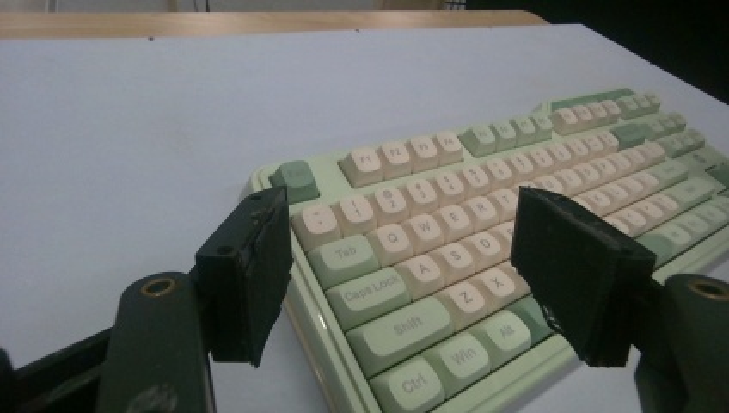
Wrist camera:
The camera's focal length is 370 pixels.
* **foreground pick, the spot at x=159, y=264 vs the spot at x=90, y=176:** The spot at x=159, y=264
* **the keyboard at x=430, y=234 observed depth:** 176 millimetres
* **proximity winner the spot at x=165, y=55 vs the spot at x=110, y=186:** The spot at x=110, y=186
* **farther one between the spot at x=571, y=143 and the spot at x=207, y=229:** The spot at x=571, y=143
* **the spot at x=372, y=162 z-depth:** 193 millimetres
